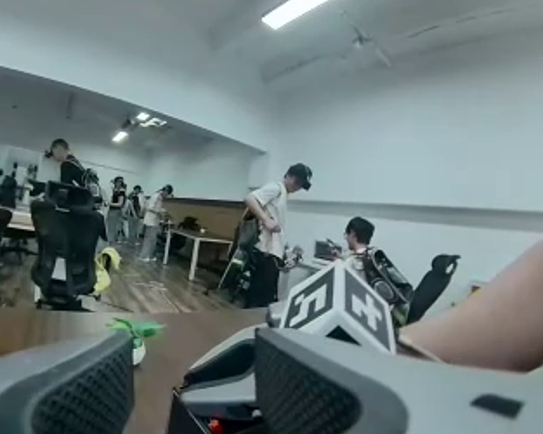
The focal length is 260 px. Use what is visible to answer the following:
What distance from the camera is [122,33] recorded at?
84.60 inches

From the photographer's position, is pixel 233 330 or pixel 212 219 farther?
pixel 212 219

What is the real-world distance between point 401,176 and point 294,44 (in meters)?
1.985

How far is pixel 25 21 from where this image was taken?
4.603 feet

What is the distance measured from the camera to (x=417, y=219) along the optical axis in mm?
2610

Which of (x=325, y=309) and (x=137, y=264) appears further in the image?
(x=137, y=264)

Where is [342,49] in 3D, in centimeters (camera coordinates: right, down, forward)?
(87.6, -181.4, 266.2)

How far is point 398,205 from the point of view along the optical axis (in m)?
2.731

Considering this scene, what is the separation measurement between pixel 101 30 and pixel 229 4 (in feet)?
4.840

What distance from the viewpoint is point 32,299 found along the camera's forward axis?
170.0 centimetres

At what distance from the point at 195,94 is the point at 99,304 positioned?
8.624 feet

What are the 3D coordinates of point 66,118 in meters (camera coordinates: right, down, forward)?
(-3.671, -1.829, 3.619)

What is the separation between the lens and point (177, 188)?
5.174 metres

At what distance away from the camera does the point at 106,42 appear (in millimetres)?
2048

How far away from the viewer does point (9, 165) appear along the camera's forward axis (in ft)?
10.124

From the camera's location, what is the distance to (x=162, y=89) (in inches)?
101.01

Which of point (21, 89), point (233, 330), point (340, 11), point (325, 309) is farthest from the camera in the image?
point (21, 89)

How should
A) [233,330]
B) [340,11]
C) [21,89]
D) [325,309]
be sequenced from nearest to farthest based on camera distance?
[325,309], [233,330], [340,11], [21,89]

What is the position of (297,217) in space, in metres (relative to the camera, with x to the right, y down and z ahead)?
(0.340, 0.012, 3.500)

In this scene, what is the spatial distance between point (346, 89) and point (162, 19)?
2396mm

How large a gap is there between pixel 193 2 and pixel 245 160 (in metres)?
2.430

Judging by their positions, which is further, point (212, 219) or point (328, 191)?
point (212, 219)

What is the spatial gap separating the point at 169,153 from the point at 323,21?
379.6 cm
